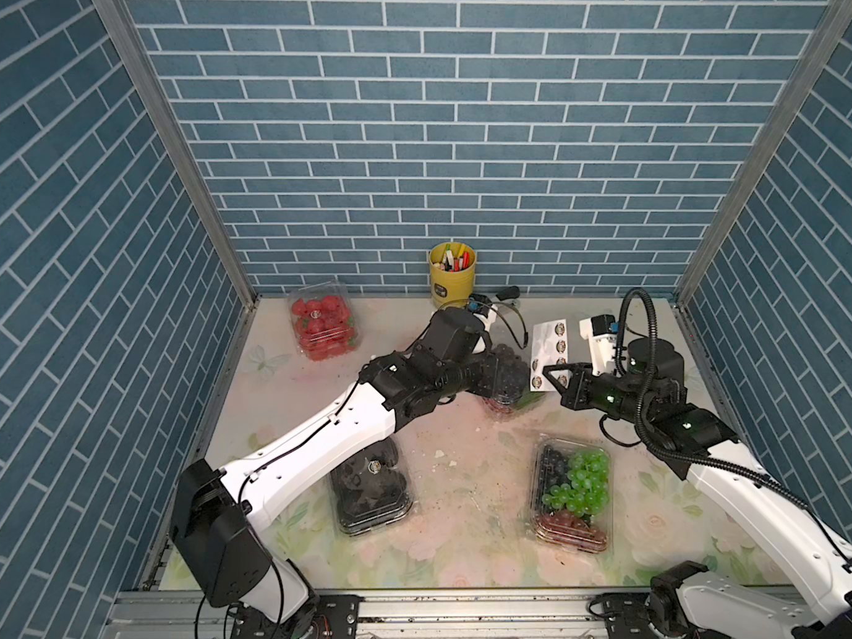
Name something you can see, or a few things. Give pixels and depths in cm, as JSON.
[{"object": "aluminium front rail", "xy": [551, 616], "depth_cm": 76.8}]
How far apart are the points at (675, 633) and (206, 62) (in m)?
1.241
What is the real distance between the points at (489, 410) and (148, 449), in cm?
67.5
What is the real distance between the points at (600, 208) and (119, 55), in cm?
98.3
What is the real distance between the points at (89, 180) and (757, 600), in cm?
110.6
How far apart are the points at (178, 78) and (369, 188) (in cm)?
39.7
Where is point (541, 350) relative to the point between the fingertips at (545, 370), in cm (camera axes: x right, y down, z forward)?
-0.4, -3.4, 0.8
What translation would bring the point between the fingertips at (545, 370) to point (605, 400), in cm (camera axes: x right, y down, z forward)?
6.4, 3.5, -11.4
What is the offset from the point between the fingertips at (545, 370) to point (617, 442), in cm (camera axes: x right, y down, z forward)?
7.8, 9.5, -12.1
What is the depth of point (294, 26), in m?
0.784
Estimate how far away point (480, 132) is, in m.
0.924
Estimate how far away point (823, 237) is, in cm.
80.6
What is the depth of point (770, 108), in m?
0.894
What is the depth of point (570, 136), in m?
0.936
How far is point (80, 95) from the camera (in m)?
0.701
